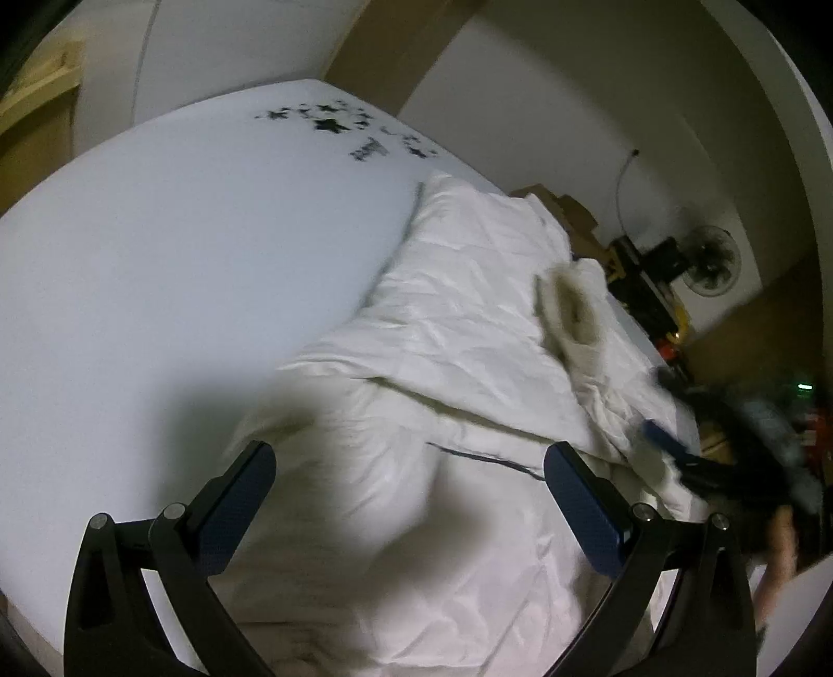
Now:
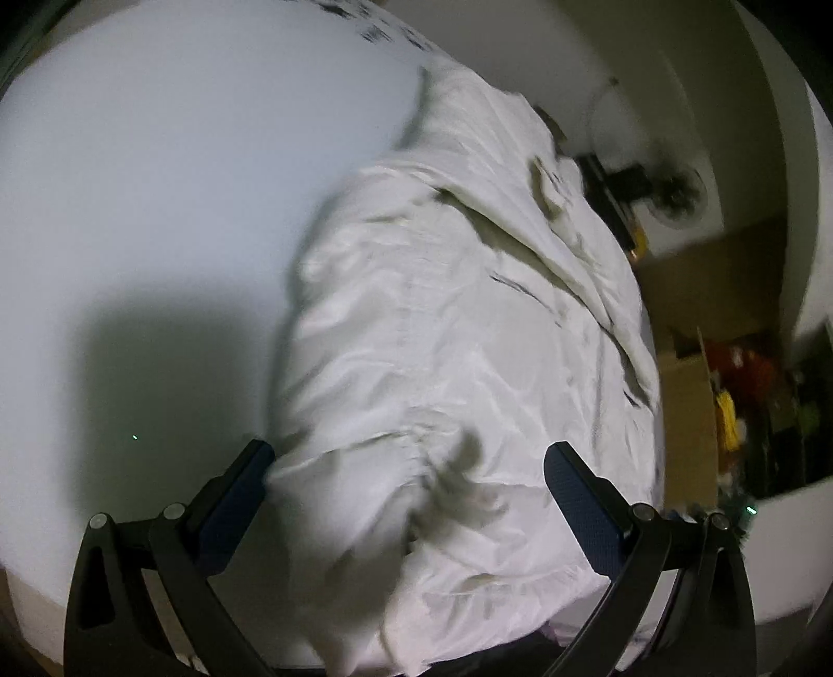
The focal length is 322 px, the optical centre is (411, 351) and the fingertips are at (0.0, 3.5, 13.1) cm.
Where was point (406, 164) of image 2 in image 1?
[326, 357]
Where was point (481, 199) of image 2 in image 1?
[417, 385]
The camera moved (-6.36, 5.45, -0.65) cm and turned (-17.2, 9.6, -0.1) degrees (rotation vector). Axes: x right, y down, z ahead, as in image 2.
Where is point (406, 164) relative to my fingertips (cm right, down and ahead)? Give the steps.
Same point in image 1: (326, 357)
Lens distortion: large, but it mostly cancels out here
Corrected for the turn = (326, 357) rotated by (17.2, -9.6, 0.1) degrees = (260, 255)
Disparity in x = 260 - 406 = -146 px
Pixels from centre = 260 - 411 = -151 px
Depth = (focal length × move right - pixels from centre × move ahead) / disparity = (322 × (-6.36) - (-151) × (-0.65)) / (-146) = (-2047.92 - 98.15) / (-146) = -2146.07 / (-146) = 14.7 cm
Right of the camera ≈ -0.2 cm
Down from the camera ≈ -9.7 cm
Offset = (right, down, depth) - fingertips = (-0.2, -9.7, 14.7) - (0.0, 3.5, 13.1) = (-0.2, -13.2, 1.6) cm
Would the fingertips close on that exact spot? no
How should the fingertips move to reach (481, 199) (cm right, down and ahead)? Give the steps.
Same point in image 1: (417, 385)
Lens distortion: large, but it mostly cancels out here
Corrected for the turn = (417, 385) rotated by (17.2, -9.6, 0.1) degrees = (362, 287)
Disparity in x = 362 - 481 = -119 px
Pixels from centre = 362 - 411 = -49 px
Depth = (focal length × move right - pixels from centre × move ahead) / disparity = (322 × (-6.36) - (-49) × (-0.65)) / (-119) = (-2047.92 - 31.85) / (-119) = -2079.77 / (-119) = 17.5 cm
Right of the camera ≈ 4.2 cm
Down from the camera ≈ -9.1 cm
Offset = (right, down, depth) - fingertips = (4.2, -9.1, 17.5) - (0.0, 3.5, 13.1) = (4.2, -12.6, 4.4) cm
Would the fingertips close on that exact spot? no
